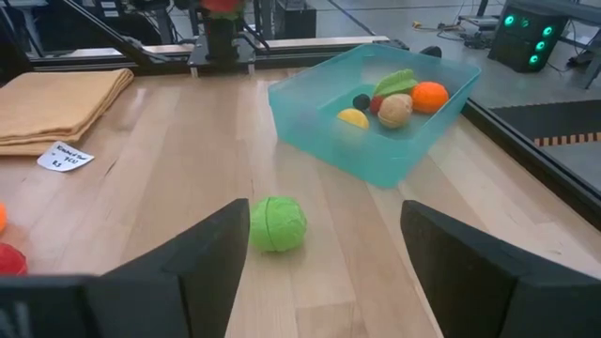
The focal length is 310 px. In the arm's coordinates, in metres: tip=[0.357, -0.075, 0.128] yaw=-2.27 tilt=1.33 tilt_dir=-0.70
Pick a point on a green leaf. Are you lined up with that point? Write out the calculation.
Green leaf: pixel (399, 82)
Spot straight below the gripper: below the picture
Gap right in the picture ≈ 0.141 m
Gap up in the picture ≈ 0.375 m
Picture right, in the arm's axes = (cos(yaw), sin(yaw)) = (cos(-2.27), sin(-2.27)) = (-0.644, -0.765)
Picture up, in the arm's axes = (-sin(yaw), cos(yaw)) = (0.765, -0.644)
Move = gap right × picture right + gap up × picture up = 0.141 × (-0.644, -0.765) + 0.375 × (0.765, -0.644) = (0.196, -0.349) m
Target = tip + move = (0.357, -0.075) + (0.196, -0.349) = (0.553, -0.424) m
Distance to move = √(0.196² + (-0.349)²) = 0.400 m
Lined up (within 0.02 m)? 0.400 ≥ 0.02, so no
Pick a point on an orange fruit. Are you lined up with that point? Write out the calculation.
Orange fruit: pixel (429, 96)
Spot straight below the gripper: below the picture
Gap right in the picture ≈ 0.176 m
Gap up in the picture ≈ 0.338 m
Picture right, in the arm's axes = (cos(yaw), sin(yaw)) = (cos(-2.27), sin(-2.27)) = (-0.644, -0.765)
Picture up, in the arm's axes = (-sin(yaw), cos(yaw)) = (0.765, -0.644)
Move = gap right × picture right + gap up × picture up = 0.176 × (-0.644, -0.765) + 0.338 × (0.765, -0.644) = (0.145, -0.352) m
Target = tip + move = (0.357, -0.075) + (0.145, -0.352) = (0.502, -0.427) m
Distance to move = √(0.145² + (-0.352)²) = 0.381 m
Lined up (within 0.02 m)? 0.381 ≥ 0.02, so no
